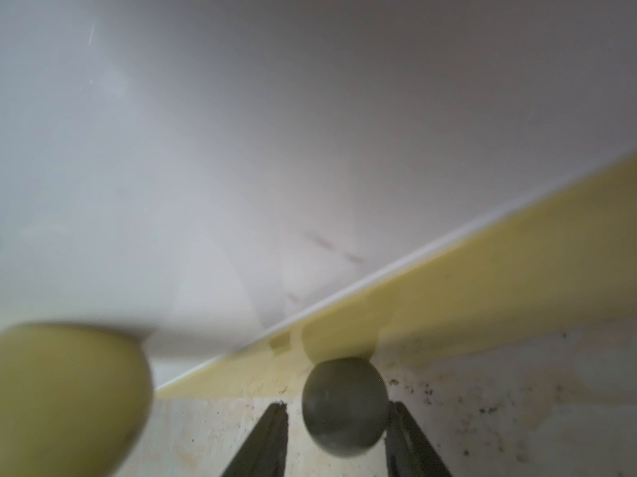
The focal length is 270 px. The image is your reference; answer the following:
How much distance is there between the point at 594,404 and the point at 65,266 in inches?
4.66

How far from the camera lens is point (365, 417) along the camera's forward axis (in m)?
0.081

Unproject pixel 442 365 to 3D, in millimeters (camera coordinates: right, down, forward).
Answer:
(47, 45, 96)

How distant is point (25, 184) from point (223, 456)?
0.767 feet

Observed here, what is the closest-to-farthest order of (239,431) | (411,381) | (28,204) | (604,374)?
1. (28,204)
2. (604,374)
3. (411,381)
4. (239,431)

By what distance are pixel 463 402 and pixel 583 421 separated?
32 mm

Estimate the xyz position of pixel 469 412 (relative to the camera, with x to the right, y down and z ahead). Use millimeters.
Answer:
(51, 55, 84)

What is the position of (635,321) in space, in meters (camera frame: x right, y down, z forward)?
(0.080, 0.020, 0.061)

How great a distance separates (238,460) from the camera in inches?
2.43

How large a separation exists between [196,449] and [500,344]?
271 millimetres

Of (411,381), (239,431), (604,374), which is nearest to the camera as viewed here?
(604,374)

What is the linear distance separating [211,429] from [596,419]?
25.7 cm

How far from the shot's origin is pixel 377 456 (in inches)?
4.19

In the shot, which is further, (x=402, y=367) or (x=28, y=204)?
(x=402, y=367)

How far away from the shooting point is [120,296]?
0.167 ft

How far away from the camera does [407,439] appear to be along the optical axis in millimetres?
68

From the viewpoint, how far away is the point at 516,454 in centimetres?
7.2

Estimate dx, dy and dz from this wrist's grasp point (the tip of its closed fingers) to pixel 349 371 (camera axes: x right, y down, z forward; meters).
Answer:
(0.004, -0.012, -0.002)

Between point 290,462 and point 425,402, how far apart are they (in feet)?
0.319

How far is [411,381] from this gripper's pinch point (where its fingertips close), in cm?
3.4

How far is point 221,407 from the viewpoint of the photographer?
0.736 ft

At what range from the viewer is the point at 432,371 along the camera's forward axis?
98 millimetres

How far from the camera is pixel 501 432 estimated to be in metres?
0.076

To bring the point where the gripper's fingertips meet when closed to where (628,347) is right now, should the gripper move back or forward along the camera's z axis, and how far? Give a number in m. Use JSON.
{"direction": "back", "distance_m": 0.032}

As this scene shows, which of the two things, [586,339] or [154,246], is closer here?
[154,246]

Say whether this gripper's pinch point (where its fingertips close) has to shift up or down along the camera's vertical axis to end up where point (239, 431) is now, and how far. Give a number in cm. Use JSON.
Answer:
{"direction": "down", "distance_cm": 7.9}

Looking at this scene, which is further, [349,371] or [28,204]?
[349,371]
